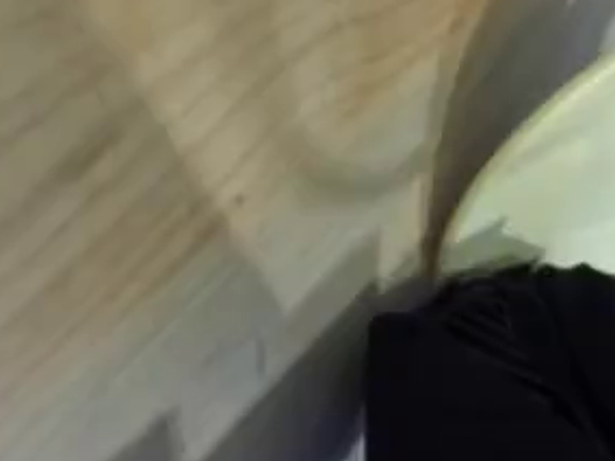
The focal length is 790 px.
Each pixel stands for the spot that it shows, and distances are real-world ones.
> What is the direct line distance between pixel (432, 76) and pixel (29, 347)?
3.9 inches
> How far is pixel (9, 66) from me, looking through this camera?
2.8 inches
> Pixel (535, 193) nearer to the lens than pixel (29, 347)? Answer yes or no.
no
